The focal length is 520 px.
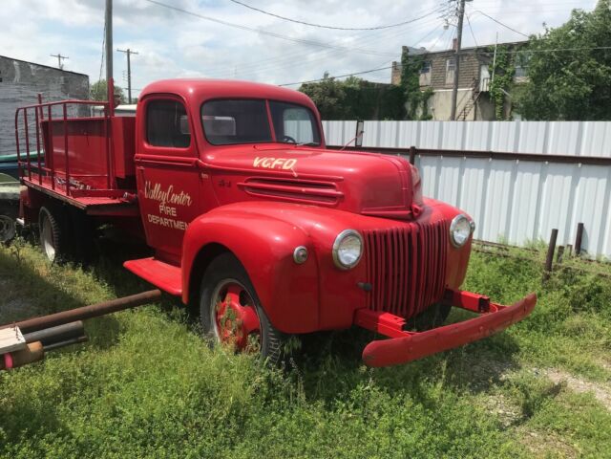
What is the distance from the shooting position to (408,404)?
3.06 metres

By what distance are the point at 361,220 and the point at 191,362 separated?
1413 millimetres

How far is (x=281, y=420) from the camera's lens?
2.97 meters

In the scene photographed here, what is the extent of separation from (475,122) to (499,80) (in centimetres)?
2728

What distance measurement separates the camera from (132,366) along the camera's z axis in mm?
3457

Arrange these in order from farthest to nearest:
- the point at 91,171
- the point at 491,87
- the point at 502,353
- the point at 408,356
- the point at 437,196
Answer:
1. the point at 491,87
2. the point at 437,196
3. the point at 91,171
4. the point at 502,353
5. the point at 408,356

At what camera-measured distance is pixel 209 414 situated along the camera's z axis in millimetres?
2936

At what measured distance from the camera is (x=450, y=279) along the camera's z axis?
12.4ft

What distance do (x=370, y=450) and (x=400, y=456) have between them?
0.16m

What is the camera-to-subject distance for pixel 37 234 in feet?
23.4

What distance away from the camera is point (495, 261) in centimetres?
578

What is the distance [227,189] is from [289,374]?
58.4 inches

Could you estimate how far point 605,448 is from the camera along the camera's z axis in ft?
9.58

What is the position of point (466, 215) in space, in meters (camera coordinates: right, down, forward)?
(1.22, -0.10, 3.94)

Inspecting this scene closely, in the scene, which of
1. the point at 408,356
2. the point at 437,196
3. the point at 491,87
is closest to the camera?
the point at 408,356

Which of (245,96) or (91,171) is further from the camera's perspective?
(91,171)

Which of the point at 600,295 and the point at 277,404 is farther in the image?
the point at 600,295

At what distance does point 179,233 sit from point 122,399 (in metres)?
1.76

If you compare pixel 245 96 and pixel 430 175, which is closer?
pixel 245 96

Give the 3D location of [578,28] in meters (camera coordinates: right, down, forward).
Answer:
(13.21, -9.74, 25.20)

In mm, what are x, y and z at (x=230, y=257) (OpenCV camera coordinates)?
(-501, 188, 3480)

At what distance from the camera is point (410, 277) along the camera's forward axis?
340 centimetres

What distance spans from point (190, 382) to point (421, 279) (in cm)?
161
